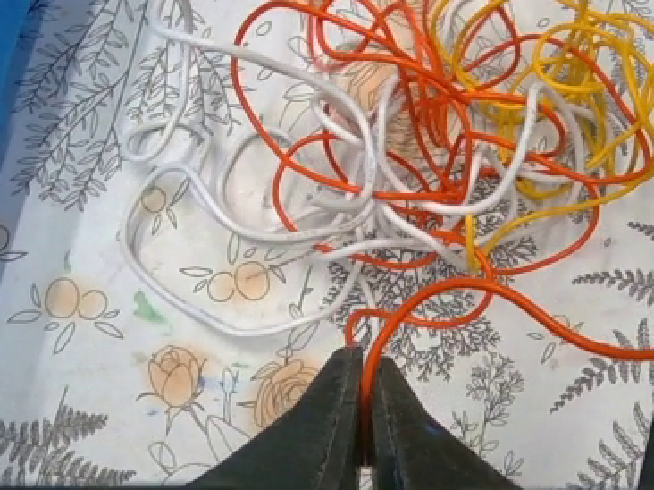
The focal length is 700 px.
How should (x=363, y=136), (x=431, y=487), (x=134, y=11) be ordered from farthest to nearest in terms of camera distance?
(x=134, y=11)
(x=363, y=136)
(x=431, y=487)

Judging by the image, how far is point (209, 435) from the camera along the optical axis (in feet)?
0.729

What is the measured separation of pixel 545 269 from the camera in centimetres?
23.1

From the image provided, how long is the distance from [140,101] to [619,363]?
182mm

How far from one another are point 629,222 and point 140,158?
16.6cm

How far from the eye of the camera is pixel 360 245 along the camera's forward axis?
0.741 feet

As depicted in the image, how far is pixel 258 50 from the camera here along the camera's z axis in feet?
0.801

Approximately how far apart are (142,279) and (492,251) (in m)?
0.115

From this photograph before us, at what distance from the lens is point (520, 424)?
222 mm

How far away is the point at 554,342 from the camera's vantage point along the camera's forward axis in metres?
0.226

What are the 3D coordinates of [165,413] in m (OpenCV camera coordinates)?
(-0.051, 0.054, 0.223)

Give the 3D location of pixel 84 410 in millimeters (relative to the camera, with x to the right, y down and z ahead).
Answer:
(-76, 52, 224)

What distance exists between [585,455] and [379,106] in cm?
13.3

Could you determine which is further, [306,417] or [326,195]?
[326,195]

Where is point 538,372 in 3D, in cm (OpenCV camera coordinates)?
(7.0, 4.2, 22.5)

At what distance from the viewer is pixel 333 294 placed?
23.0 centimetres

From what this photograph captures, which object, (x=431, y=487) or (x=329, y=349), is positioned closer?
(x=431, y=487)

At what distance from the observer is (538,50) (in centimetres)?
23.8

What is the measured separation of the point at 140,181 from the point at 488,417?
5.43 inches

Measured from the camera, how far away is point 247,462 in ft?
0.283

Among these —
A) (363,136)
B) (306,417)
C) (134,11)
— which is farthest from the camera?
(134,11)

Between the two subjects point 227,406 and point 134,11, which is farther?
point 134,11

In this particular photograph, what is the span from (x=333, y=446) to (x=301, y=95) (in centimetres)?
16.7
